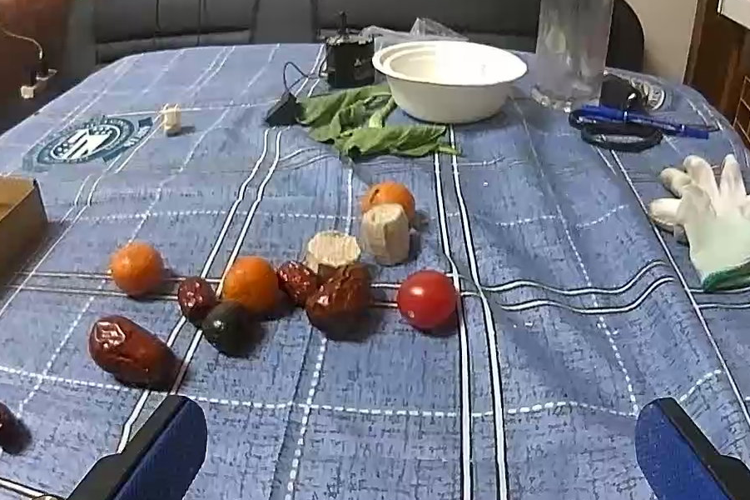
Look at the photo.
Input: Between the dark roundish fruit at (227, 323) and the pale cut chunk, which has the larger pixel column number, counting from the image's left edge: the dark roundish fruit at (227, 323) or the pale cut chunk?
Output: the pale cut chunk
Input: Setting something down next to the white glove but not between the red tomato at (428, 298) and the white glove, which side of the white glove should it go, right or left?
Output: right
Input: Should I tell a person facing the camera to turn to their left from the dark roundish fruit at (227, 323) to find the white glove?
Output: yes
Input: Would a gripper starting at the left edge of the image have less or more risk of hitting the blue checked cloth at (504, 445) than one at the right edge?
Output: less
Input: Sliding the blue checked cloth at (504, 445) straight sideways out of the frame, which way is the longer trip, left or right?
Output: left
